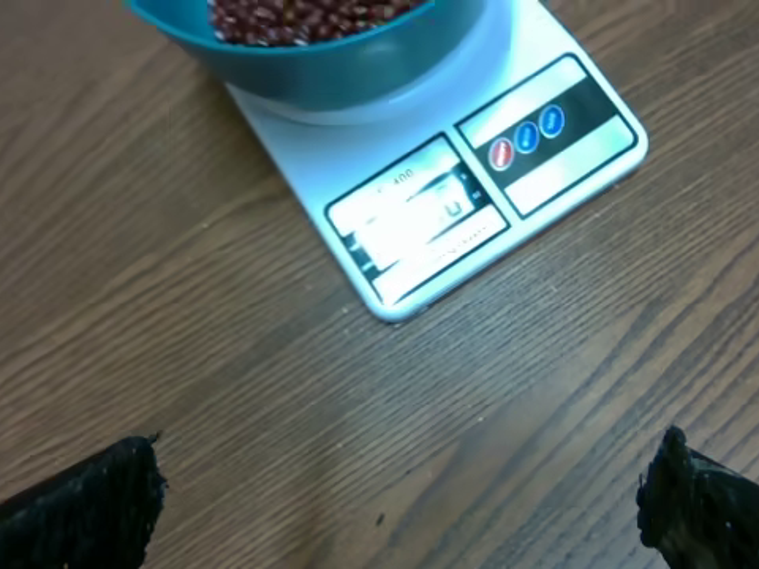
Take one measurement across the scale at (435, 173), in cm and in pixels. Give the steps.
True span ≈ 15.2 cm
Edge pixels: (307, 211), (572, 39)
Span in pixels = √((572 - 307)² + (211 - 39)²) = 316 px
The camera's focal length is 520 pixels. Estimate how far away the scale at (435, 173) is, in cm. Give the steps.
Distance = focal length · true span / span in pixels = 520 · 15.2 / 316 = 25.0 cm
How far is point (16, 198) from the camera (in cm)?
28.1
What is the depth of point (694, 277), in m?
0.235
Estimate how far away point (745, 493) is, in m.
0.073
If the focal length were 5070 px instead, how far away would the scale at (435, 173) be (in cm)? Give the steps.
Distance = focal length · true span / span in pixels = 5070 · 15.2 / 316 = 243.9 cm
